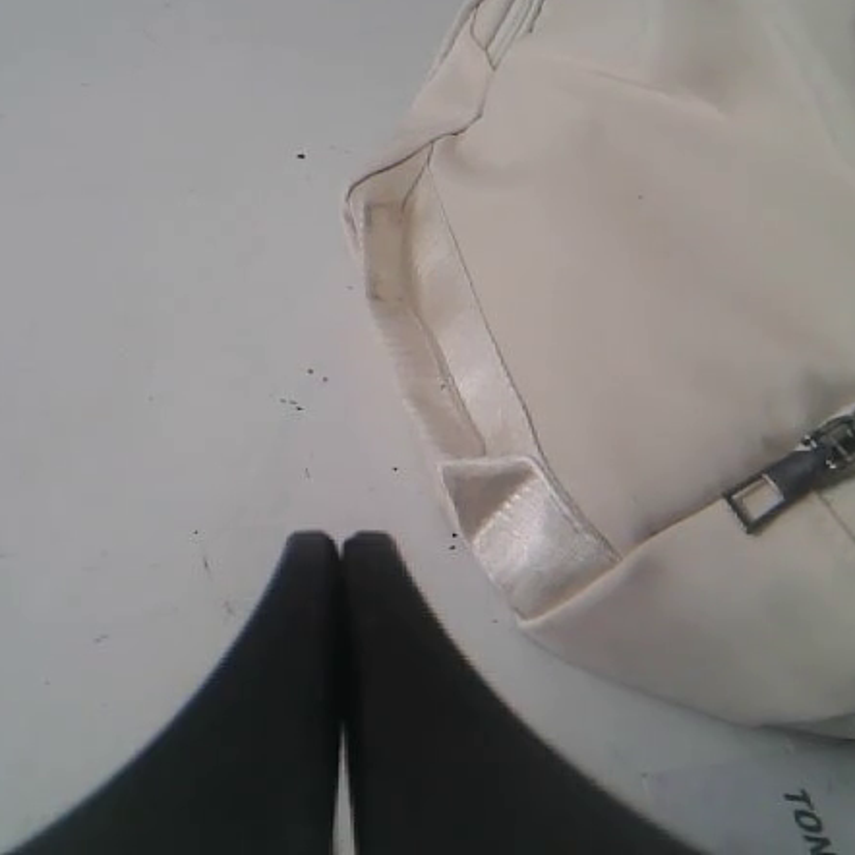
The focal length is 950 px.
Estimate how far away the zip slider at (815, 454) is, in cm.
19.4
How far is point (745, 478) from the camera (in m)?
0.22
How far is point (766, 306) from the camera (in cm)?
23.2
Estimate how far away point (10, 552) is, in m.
0.28
